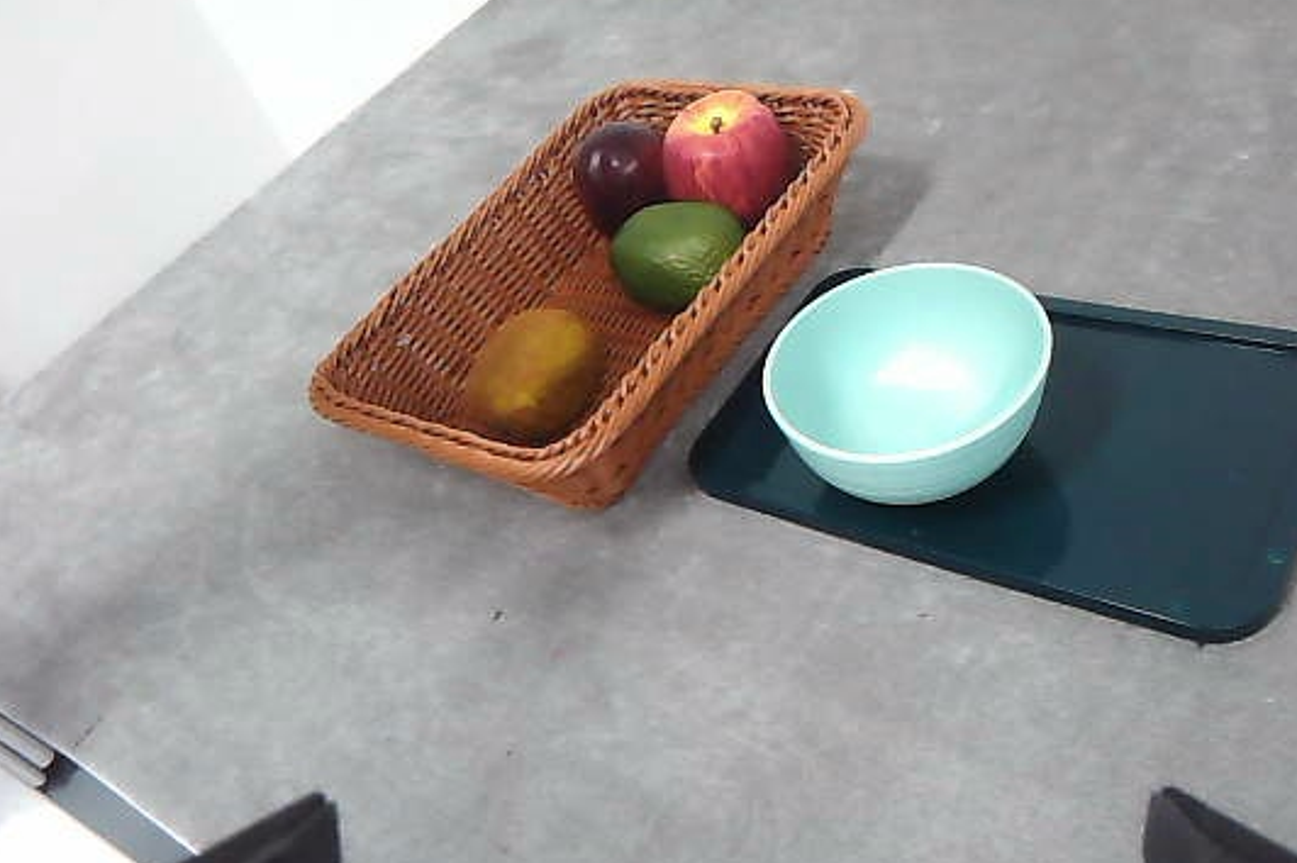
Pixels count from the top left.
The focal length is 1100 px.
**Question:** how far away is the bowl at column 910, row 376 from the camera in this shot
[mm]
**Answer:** 508

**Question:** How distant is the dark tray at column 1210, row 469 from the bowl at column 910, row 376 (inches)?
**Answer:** 5.4

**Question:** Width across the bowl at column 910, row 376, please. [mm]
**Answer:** 116

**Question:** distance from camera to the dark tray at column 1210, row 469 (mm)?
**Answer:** 446

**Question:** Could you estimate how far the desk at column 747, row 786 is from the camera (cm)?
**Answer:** 41.5

